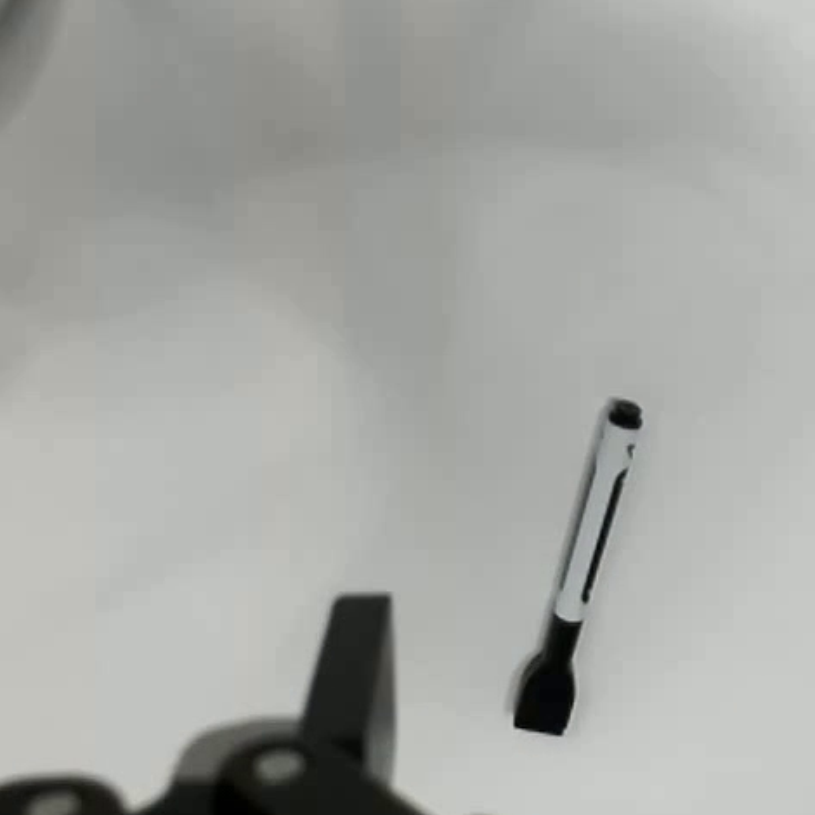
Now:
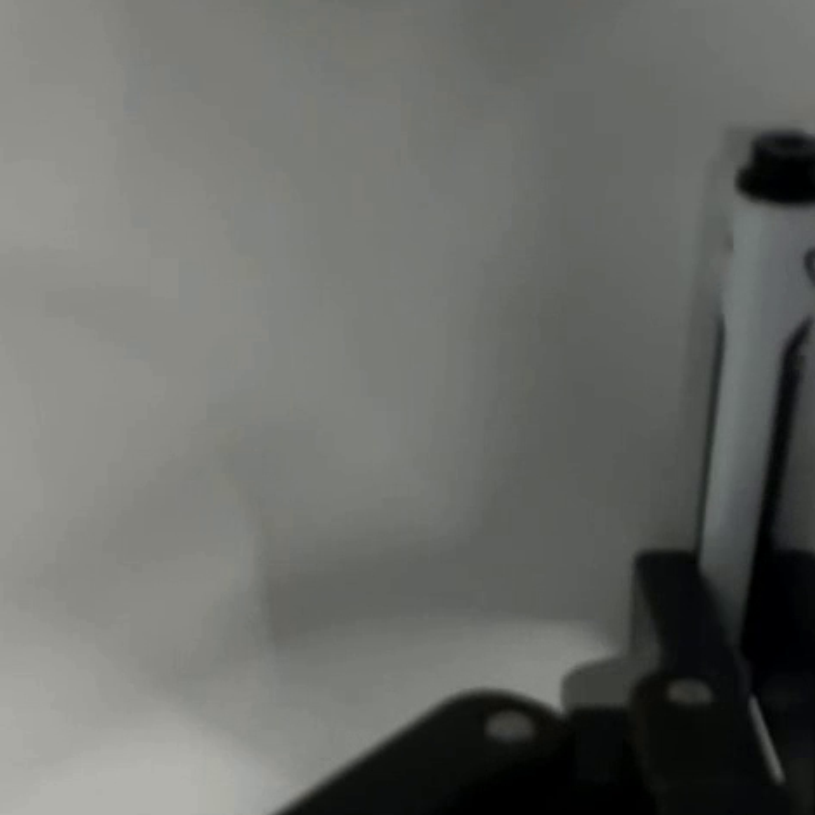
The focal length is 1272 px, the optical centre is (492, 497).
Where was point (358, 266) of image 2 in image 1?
[430, 432]
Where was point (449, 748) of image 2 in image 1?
on the gripper
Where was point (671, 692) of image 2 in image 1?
on the gripper
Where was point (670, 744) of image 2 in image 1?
on the gripper
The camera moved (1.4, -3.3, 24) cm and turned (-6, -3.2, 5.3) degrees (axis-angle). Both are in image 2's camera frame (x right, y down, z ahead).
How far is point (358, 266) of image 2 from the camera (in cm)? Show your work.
Same point in image 1: (430, 432)
Lens distortion: small
With the camera's turn undone = (430, 432) rotated by (6, 3.2, -5.3) degrees = (489, 300)
Shift in x = 489 − 358 = 131 px
Pixels from centre = 489 − 492 = -3 px
Depth = (focal length × move right − pixels from centre × move ahead) / shift = (1272 × 1.4 − (-3) × 24) / 131 = (1780.8 − (-72)) / 131 = 1852.8 / 131 = 14.1 cm
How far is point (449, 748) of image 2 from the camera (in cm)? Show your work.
Same point in image 1: it moves with the camera, so can't triangulate
Depth by eye ≈ 11.6 cm
